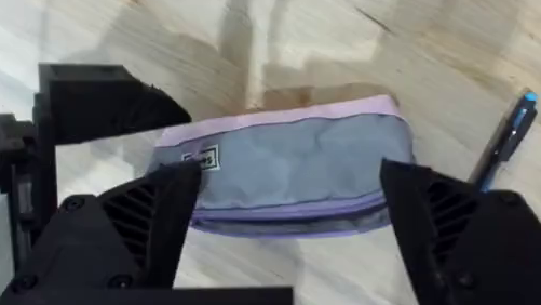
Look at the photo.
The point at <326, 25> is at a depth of 0.304 metres.
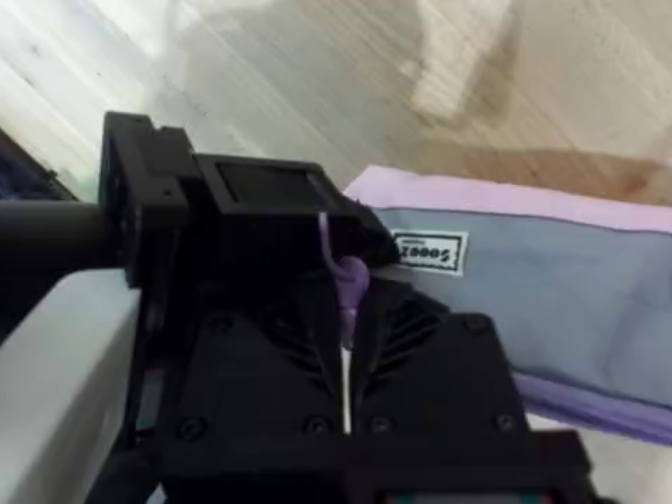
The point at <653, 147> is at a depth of 0.223 metres.
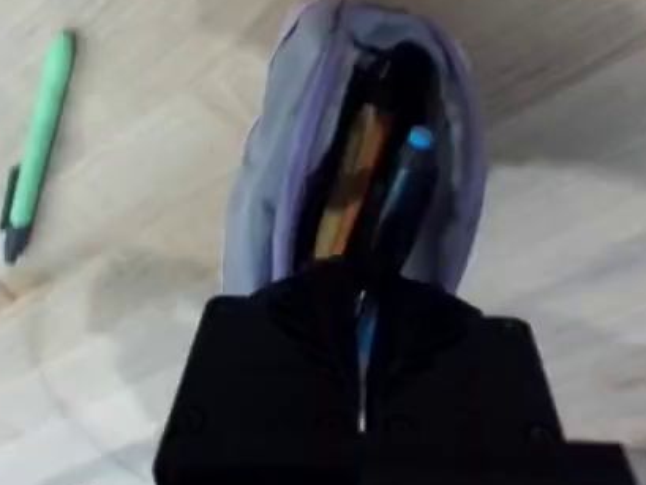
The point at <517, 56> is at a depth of 0.253 metres.
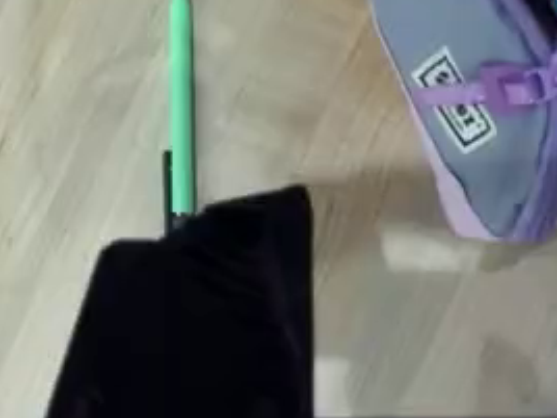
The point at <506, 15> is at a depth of 0.258 metres.
